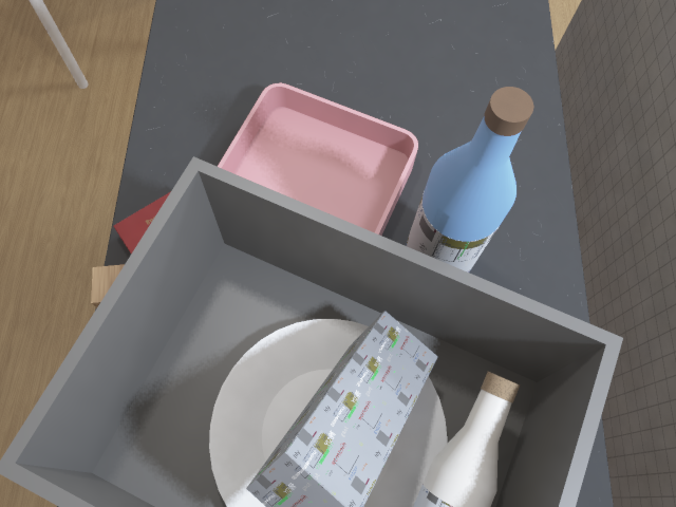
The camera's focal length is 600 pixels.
From the viewpoint, the tray @ (323, 155) is farther than the bottle @ (471, 452) by approximately 221 millimetres.
The spot at (502, 495) lies at roughly 596 millimetres from the camera.
The camera sees the box @ (349, 423) at a depth of 477 millimetres.
Relative to the camera, the spot at (638, 266) sits at a depth of 956 millimetres.
Out of the spot at (538, 367) and the spot at (616, 401), the one further from the camera is the spot at (616, 401).
The z-distance from the camera to the spot at (474, 486) is 515 millimetres.
The z-distance from the camera to the spot at (637, 232) is 964 millimetres.
